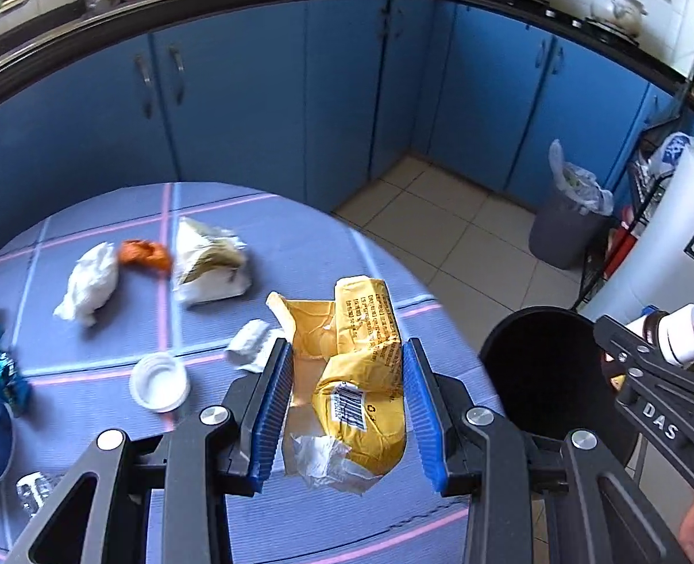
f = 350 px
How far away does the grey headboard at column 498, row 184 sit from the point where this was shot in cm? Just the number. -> no grey headboard in this image
What's the range from the camera to point column 181, row 157 in cm? Just the number. -> 58.1
Give a pixel on a yellow wrapper, and its distance along the optical axis in cm. -> column 366, row 369, 10.9 cm
